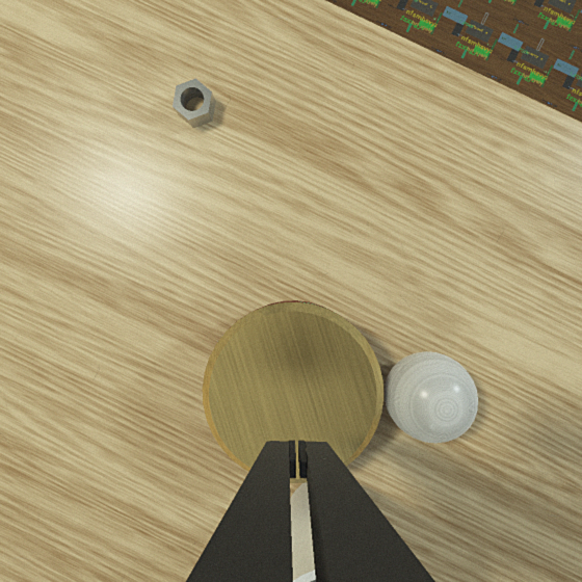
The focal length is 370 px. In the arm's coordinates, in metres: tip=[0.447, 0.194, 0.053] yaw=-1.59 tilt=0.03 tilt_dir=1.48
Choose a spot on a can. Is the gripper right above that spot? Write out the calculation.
Can: pixel (292, 384)
Where the gripper would land: (296, 398)
Gap right in the picture ≈ -0.002 m
Gap up in the picture ≈ 0.007 m
Picture right, in the arm's axes = (cos(yaw), sin(yaw)) = (cos(-1.59), sin(-1.59)) = (-0.019, -1.000)
Picture up, in the arm's axes = (-sin(yaw), cos(yaw)) = (1.000, -0.019)
Move = gap right × picture right + gap up × picture up = -0.002 × (-0.019, -1.000) + 0.007 × (1.000, -0.019) = (0.007, 0.002) m
Target = tip + move = (0.447, 0.194) + (0.007, 0.002) = (0.454, 0.196) m
Length of the move = √(0.007² + 0.002²) = 0.007 m
Lined up (within 0.02 m)? 0.007 < 0.02, so yes
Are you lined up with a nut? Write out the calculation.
Nut: pixel (192, 93)
Where the gripper would land: (296, 398)
Gap right in the picture ≈ -0.060 m
Gap up in the picture ≈ 0.155 m
Picture right, in the arm's axes = (cos(yaw), sin(yaw)) = (cos(-1.59), sin(-1.59)) = (-0.019, -1.000)
Picture up, in the arm's axes = (-sin(yaw), cos(yaw)) = (1.000, -0.019)
Move = gap right × picture right + gap up × picture up = -0.060 × (-0.019, -1.000) + 0.155 × (1.000, -0.019) = (0.156, 0.057) m
Target = tip + move = (0.447, 0.194) + (0.156, 0.057) = (0.603, 0.251) m
Length of the move = √(0.156² + 0.057²) = 0.166 m
Lined up (within 0.02 m)? 0.166 ≥ 0.02, so no
